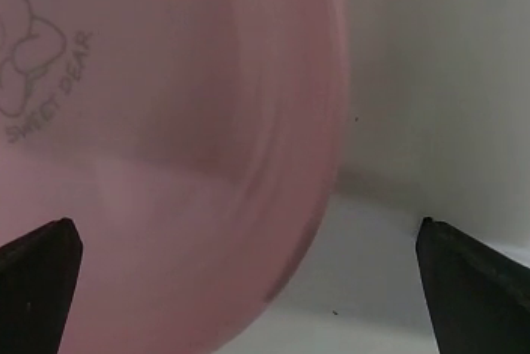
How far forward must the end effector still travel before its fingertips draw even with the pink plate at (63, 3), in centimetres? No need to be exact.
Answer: The pink plate at (63, 3): 5 centimetres.
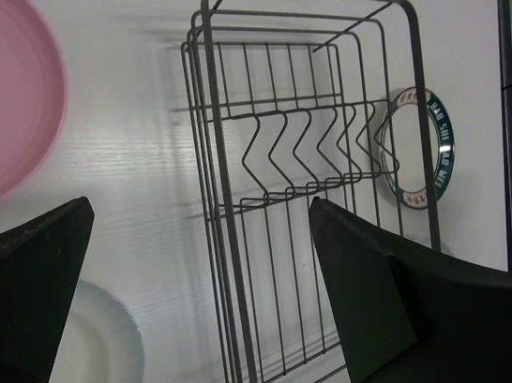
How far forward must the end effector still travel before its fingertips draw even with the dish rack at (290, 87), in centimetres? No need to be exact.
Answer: The dish rack at (290, 87): 26 centimetres.
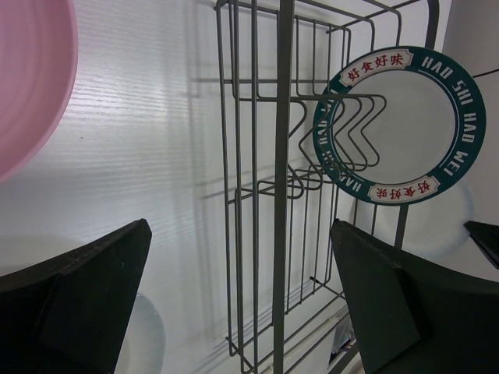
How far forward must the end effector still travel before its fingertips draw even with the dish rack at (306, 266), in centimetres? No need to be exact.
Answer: The dish rack at (306, 266): 12 centimetres.
